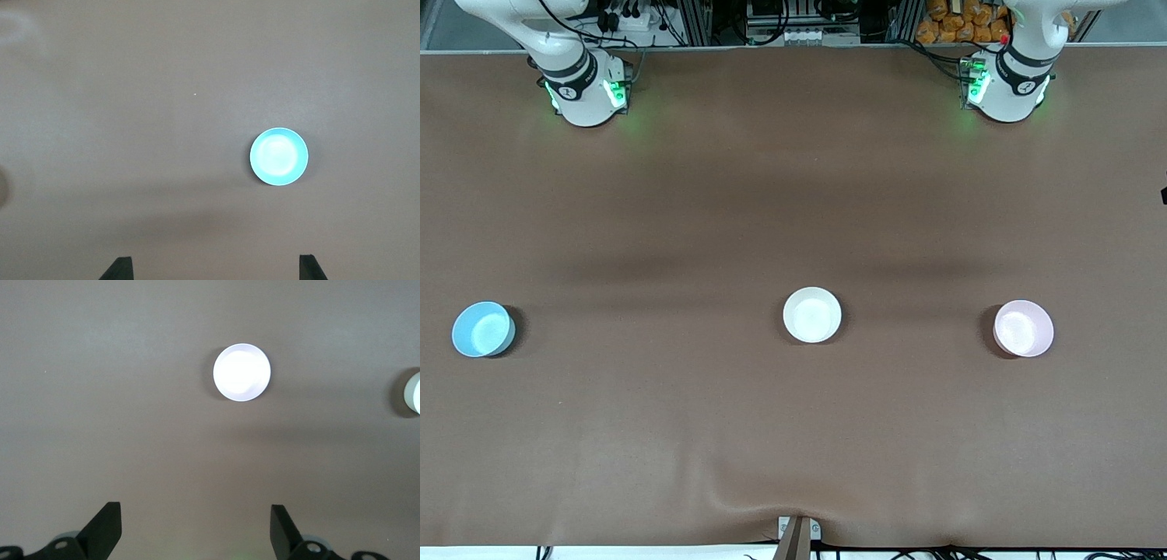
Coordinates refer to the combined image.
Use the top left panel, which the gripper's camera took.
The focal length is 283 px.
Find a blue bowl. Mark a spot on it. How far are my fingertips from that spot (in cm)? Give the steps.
Where the fingertips would meet: pixel (216, 260), depth ≈ 16.4 cm
Blue bowl: pixel (279, 157), depth ≈ 62.2 cm
Forward = object depth - fingertip depth = 62.2 - 16.4 = 45.8 cm
Right of the fingertips ≈ 10.9 cm
Down from the fingertips ≈ -6.1 cm
Distance = √(forward² + right² + down²) = √(45.8² + 10.9² + (-6.1)²) = 47.5 cm
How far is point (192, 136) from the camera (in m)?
0.631
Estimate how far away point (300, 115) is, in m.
0.621
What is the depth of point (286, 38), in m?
0.610
